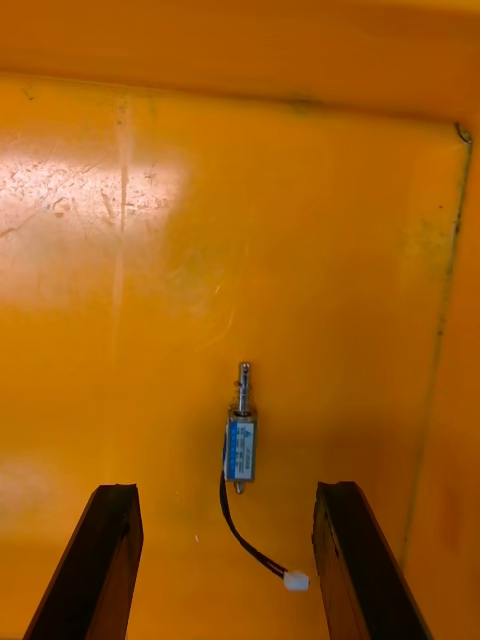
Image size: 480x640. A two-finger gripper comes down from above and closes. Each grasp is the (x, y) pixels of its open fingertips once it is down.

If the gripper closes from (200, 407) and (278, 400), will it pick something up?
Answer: Yes

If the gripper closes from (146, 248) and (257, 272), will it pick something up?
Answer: No

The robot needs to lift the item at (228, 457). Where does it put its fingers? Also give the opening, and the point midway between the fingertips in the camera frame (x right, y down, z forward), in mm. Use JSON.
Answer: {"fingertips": [[201, 412], [279, 417]], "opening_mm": 36, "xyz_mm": [5, 48, 182]}

